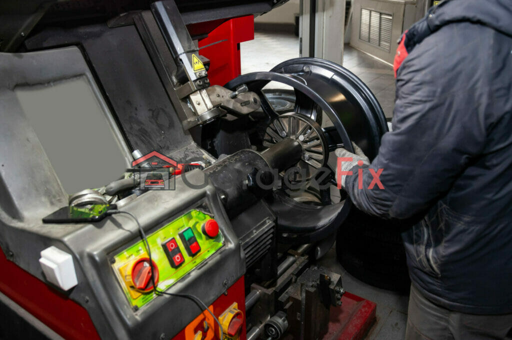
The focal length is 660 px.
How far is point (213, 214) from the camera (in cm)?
146.2
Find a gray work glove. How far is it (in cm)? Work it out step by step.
Position in the image: (349, 163)
Opposite edges: (336, 179), (359, 147)
Apparent size = √((359 − 336)² + (179 − 147)²) = 39 px
Real size ≈ 10.4 cm
Distance from the camera = focal length × real size / apparent size = 660 × 10.4 / 39 = 176.0 cm
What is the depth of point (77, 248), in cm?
127.8
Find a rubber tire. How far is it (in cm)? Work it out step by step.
Position in the image: (372, 251)
Opposite edges: (346, 219), (405, 290)
Apparent size = √((405 − 346)² + (290 − 219)²) = 92 px
Real size ≈ 32.4 cm
Distance from the camera = focal length × real size / apparent size = 660 × 32.4 / 92 = 232.4 cm
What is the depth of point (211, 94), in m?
1.753
